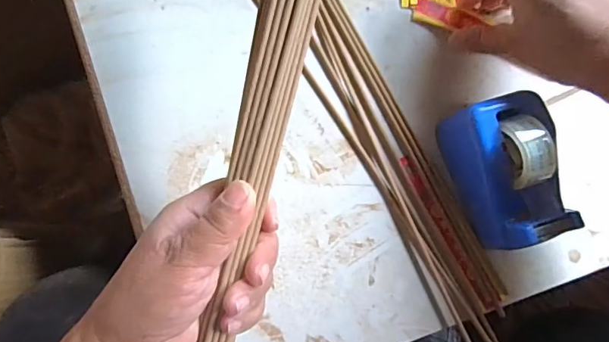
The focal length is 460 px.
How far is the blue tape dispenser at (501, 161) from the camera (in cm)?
30.9
